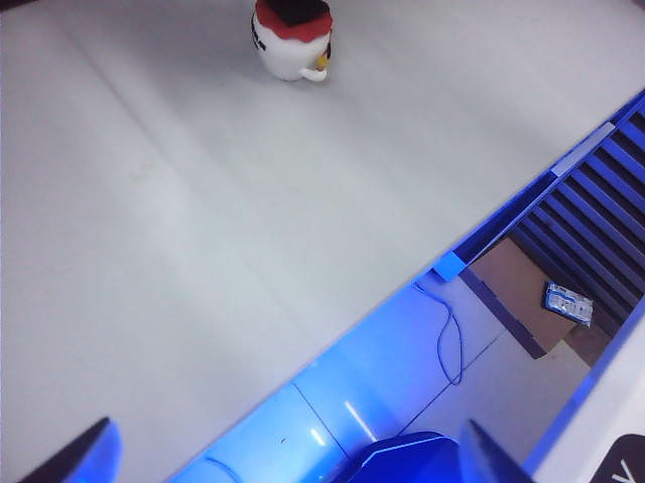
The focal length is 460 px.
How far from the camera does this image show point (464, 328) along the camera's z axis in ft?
3.633

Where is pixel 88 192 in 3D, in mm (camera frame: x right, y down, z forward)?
(-137, -28, 260)

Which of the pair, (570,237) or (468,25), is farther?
(570,237)

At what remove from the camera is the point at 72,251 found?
0.242 metres

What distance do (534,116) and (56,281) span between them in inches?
13.99

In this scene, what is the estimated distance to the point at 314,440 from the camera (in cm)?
90.7

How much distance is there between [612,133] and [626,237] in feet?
0.806

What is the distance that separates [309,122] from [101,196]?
0.468 ft

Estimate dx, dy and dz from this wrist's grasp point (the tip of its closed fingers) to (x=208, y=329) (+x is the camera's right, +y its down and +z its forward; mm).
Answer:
(-54, 7, 141)

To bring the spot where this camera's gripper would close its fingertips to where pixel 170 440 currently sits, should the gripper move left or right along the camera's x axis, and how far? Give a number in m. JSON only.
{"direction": "left", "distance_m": 0.063}

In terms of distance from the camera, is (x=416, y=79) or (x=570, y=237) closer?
(x=416, y=79)

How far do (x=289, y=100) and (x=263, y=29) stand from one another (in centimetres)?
4.9

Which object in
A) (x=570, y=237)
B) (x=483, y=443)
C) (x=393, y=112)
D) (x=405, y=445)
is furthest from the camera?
(x=570, y=237)

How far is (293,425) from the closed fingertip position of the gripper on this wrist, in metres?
0.884

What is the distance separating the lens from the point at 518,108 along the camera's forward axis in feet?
1.222

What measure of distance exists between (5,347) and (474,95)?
1.156 ft

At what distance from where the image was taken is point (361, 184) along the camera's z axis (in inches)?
11.90

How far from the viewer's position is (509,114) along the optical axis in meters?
0.367

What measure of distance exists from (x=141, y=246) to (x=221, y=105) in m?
0.117

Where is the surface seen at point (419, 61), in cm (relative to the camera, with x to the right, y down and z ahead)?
(7.3, -14.9, 37.8)

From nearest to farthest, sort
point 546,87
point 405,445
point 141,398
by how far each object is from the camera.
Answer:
point 141,398 < point 546,87 < point 405,445

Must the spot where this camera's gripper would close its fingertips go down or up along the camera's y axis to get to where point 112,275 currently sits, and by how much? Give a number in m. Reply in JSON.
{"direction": "up", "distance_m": 0.021}

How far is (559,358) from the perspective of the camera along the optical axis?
1.121m

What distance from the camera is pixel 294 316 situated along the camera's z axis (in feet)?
0.815

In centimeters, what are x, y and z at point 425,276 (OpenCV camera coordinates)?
(24.0, 8.5, 115.9)

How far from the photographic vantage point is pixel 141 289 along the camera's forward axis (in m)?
0.239

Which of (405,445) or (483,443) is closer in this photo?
(483,443)
